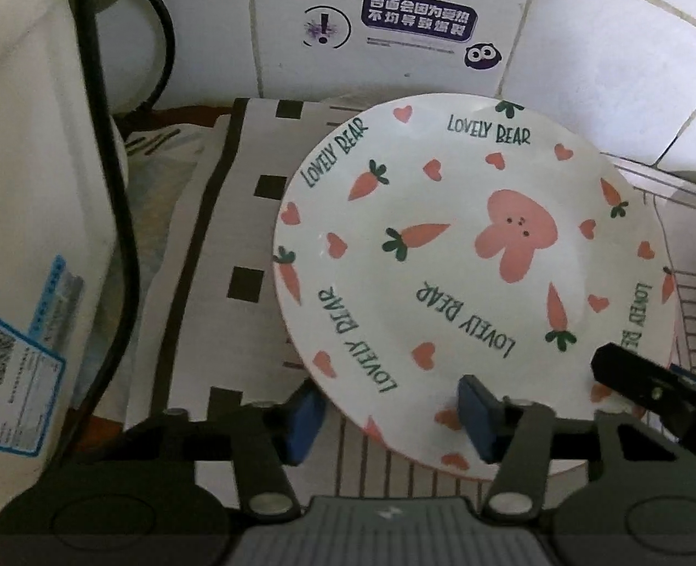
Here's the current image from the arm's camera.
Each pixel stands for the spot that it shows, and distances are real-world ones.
What is the Euclidean distance between the spot at pixel <163, 20> and the spot at pixel <296, 366>? Tell me briefly.
=> Roughly 20.9 cm.
What distance is there between the spot at pixel <364, 220> and the spot at pixel <372, 458>? Tell me briefly.
=> Roughly 11.2 cm in a straight line.
closer to camera: the spot at pixel <408, 394> or the spot at pixel <364, 220>? Answer in a sentence.
=> That's the spot at pixel <408, 394>.
What's the distance to the spot at pixel <296, 366> from the camera position? Answer in a sentence.
=> It's 17.3 cm away.
which one is more distant the spot at pixel <163, 20> or the spot at pixel <583, 132>
Tell me briefly.
=> The spot at pixel <583, 132>.
How far is the spot at pixel <372, 458> from me, looking through this camera? Tell me briefly.
=> 15.8 cm or so.
At what distance from the camera does the spot at pixel <281, 65> appear? Answer in a sentence.
=> I'd estimate 22.5 cm.
